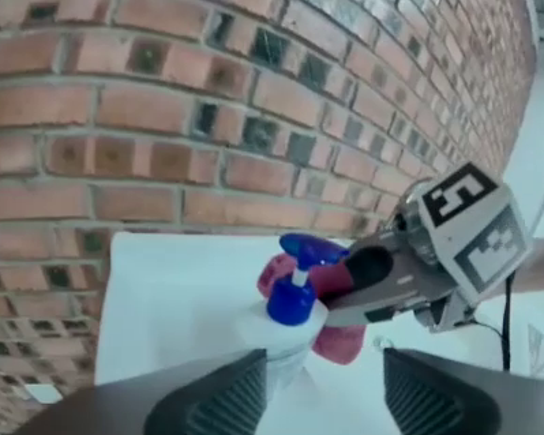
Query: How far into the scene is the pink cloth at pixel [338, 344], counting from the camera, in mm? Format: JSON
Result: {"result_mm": 164}
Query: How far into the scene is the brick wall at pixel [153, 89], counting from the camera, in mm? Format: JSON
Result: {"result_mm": 232}
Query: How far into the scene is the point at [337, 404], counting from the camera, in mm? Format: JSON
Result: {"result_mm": 170}
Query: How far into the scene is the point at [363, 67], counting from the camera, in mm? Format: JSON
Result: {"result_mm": 313}
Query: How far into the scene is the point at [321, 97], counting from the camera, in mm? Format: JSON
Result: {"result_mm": 316}
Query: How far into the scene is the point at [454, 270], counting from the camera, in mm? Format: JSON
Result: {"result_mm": 93}
